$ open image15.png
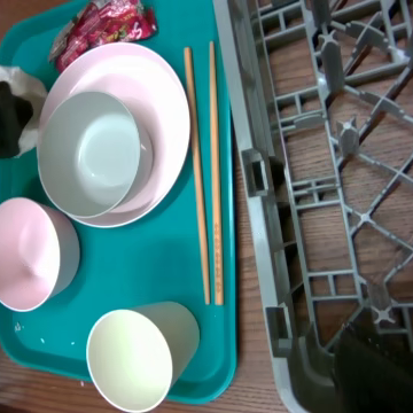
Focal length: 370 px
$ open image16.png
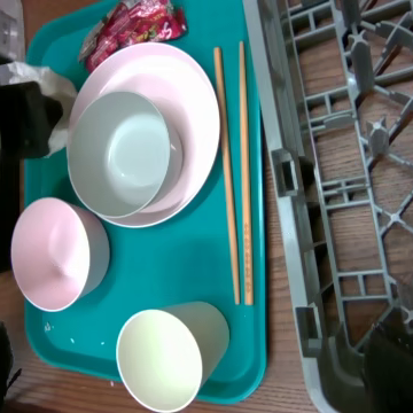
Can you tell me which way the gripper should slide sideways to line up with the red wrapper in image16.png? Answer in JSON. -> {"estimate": "left"}
